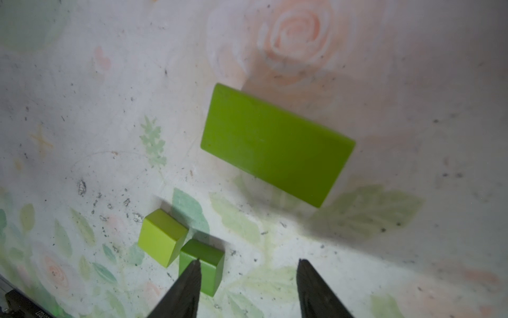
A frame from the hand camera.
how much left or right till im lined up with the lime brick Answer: 1.2cm right
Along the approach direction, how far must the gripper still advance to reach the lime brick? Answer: 0.8cm
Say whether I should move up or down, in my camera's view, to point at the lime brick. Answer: up
